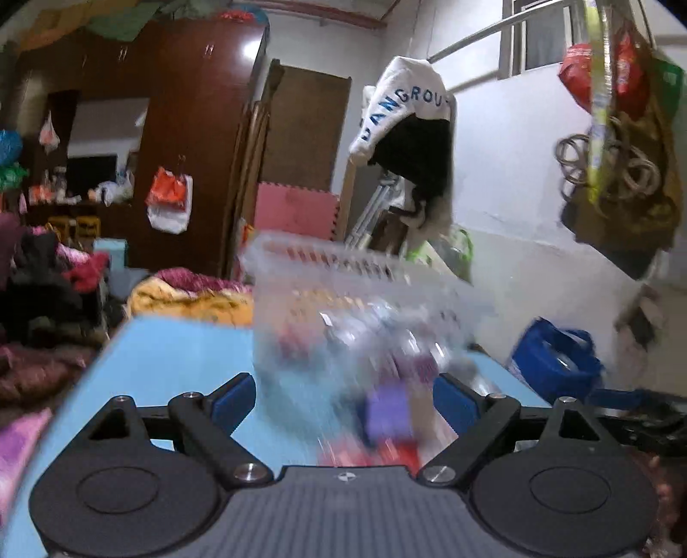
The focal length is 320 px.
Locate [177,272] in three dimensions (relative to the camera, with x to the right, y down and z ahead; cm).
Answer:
(-68.6, -13.0, 119.4)

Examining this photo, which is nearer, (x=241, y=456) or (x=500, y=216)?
(x=241, y=456)

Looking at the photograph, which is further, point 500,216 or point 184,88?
point 184,88

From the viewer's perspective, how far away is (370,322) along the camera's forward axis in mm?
303

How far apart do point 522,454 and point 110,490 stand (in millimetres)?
90

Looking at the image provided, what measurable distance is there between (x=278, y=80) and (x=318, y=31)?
0.729m

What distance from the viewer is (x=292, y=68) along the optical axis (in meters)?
2.403

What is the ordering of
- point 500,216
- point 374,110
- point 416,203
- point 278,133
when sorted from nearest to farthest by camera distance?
point 500,216 → point 374,110 → point 416,203 → point 278,133

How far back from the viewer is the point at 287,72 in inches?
94.64

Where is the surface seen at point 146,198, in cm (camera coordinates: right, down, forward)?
(-152.4, -82.1, 203.8)

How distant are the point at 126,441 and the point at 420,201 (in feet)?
5.011

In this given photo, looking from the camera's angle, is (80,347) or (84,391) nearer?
(84,391)

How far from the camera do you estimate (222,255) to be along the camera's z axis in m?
2.379

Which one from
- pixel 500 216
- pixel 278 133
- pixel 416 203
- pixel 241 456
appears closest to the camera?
pixel 241 456

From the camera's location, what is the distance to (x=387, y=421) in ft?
0.769

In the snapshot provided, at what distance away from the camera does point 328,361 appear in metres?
0.326

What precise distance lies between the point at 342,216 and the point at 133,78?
2.317 m

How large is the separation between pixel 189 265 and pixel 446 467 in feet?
8.397

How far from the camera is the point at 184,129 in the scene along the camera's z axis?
1.941 meters

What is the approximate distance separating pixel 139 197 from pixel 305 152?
1532 millimetres

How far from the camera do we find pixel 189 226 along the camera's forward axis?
86.56 inches

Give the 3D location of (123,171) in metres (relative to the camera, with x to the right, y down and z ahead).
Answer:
(-2.004, -1.205, 2.220)

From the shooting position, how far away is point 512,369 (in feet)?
2.525
